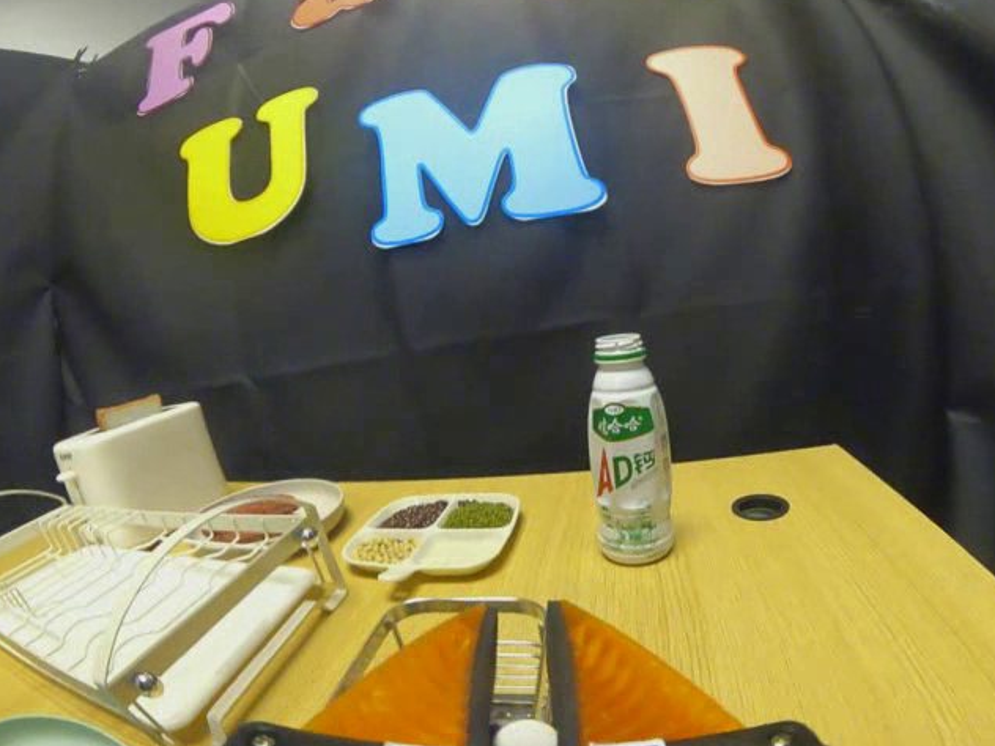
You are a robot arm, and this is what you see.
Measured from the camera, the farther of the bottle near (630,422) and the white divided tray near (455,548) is the white divided tray.
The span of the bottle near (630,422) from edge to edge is 5.8 cm.
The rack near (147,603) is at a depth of 32.4 cm.
